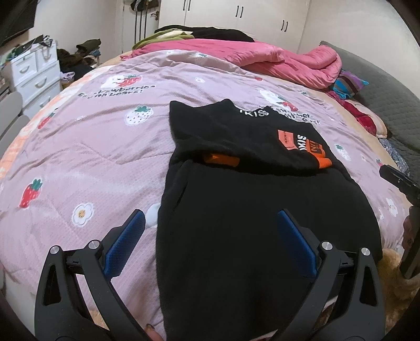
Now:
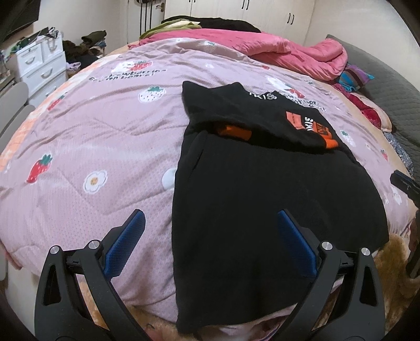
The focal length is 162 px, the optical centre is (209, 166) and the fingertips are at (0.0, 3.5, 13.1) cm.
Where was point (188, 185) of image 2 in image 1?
[171, 222]
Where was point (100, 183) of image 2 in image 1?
[87, 216]
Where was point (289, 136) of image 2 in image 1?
[280, 161]
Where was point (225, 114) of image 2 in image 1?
[212, 140]
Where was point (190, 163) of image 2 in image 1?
[174, 198]
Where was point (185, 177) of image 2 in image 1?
[169, 214]
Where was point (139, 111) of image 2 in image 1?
[125, 135]
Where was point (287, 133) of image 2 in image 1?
[278, 156]
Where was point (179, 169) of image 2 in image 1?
[162, 204]
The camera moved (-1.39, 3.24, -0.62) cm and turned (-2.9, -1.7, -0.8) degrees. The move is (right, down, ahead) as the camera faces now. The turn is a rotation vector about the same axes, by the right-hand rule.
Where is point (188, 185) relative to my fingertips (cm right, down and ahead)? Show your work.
Match in image 1: (171, 222)
Lens distortion: too large to triangulate
Depth ≈ 16.6 cm
Right of the camera ≈ -2.3 cm
Down from the camera ≈ 1.9 cm
Offset = (right, down, depth) - fingertips = (-2.3, 1.9, 16.6) - (0.0, 3.5, 13.1) = (-2.3, -1.6, 3.5) cm
Between the fingers? no
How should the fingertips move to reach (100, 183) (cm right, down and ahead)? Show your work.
Match in image 1: (87, 216)
Lens distortion: too large to triangulate
Depth ≈ 16.8 cm
Right of the camera ≈ -13.6 cm
Down from the camera ≈ 2.0 cm
Offset = (right, down, depth) - fingertips = (-13.6, 2.0, 16.8) - (0.0, 3.5, 13.1) = (-13.6, -1.5, 3.7) cm
Between the fingers? no
